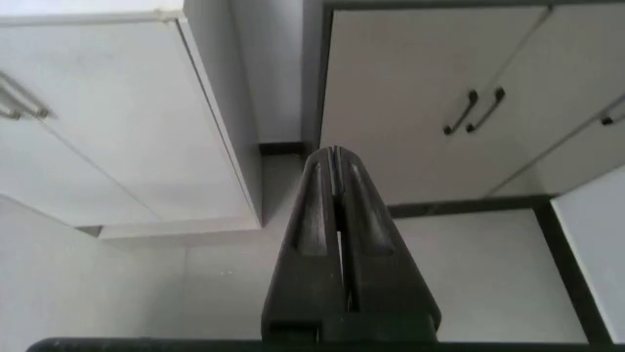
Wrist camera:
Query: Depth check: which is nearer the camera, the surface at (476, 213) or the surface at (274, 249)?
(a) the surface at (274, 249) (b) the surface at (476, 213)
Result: a
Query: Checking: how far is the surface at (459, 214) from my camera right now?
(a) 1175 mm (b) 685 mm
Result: a
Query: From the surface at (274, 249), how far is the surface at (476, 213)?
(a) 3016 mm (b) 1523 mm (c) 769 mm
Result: c
